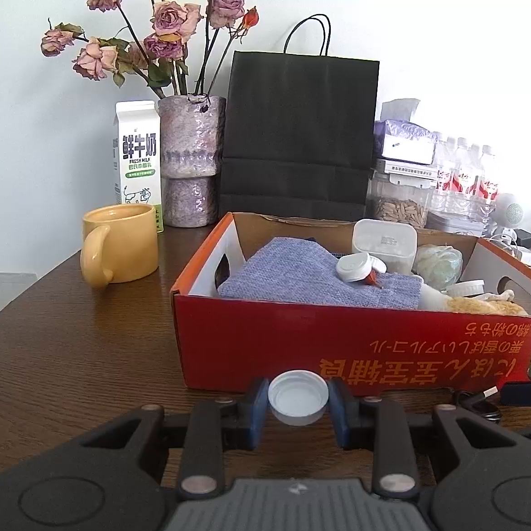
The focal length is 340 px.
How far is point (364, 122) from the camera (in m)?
0.506
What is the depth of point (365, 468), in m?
0.171
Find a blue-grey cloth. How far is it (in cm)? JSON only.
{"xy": [290, 271], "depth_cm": 25.9}
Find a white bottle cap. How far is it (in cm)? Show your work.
Position in the image: (355, 267)
Endpoints: (336, 271), (372, 263)
Apparent span = √((372 − 336)² + (271 − 263)²) = 37 px
Physical span ≈ 2.9 cm
Distance from the camera = focal length × physical span / apparent span = 340 × 2.9 / 37 = 26.6 cm
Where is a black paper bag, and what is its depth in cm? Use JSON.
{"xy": [300, 115], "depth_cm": 51.0}
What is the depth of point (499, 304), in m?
0.252
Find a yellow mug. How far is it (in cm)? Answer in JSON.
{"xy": [118, 234], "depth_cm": 33.1}
